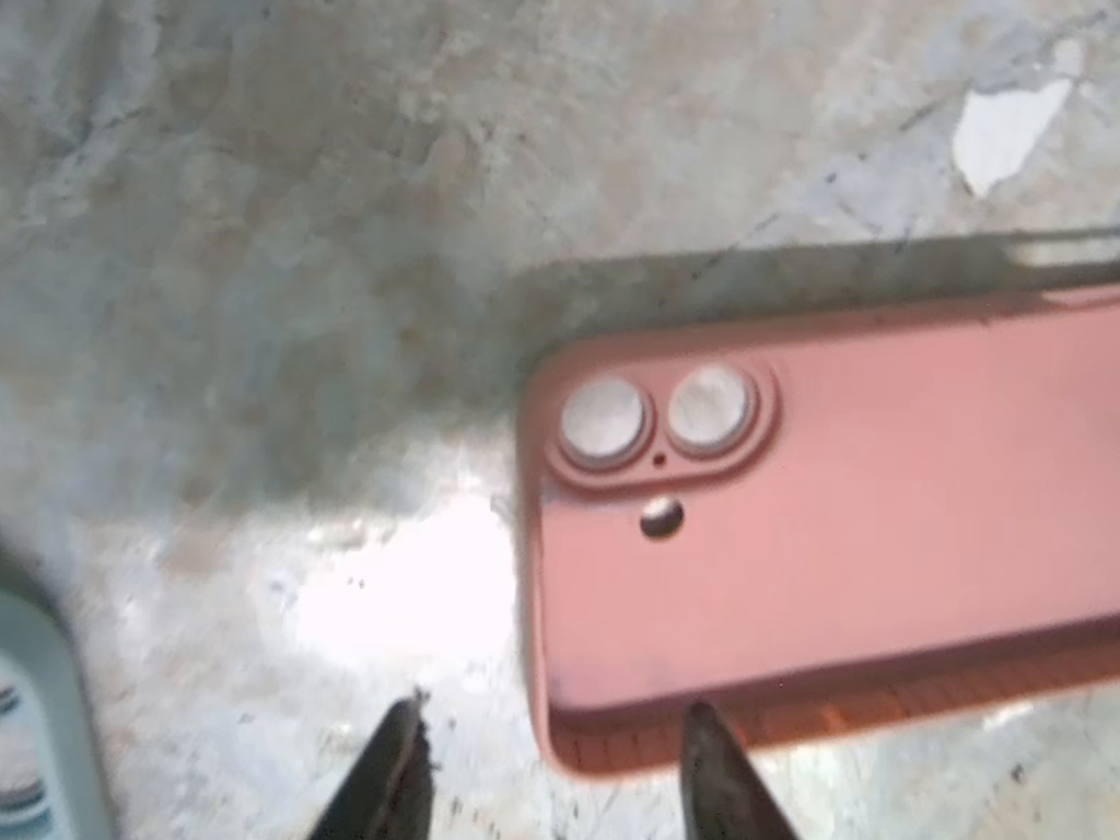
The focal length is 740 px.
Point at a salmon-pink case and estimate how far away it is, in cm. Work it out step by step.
Position in the image: (863, 517)
Opposite edges: (927, 303), (970, 705)
Span in the image = sqrt((970 - 927)^2 + (705 - 303)^2) = 404 px
Actual span: about 7.5 cm
Distance = focal length * actual span / span in the image = 740 * 7.5 / 404 = 13.7 cm
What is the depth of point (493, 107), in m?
0.102
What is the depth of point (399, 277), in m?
0.107
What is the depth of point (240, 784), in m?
0.126
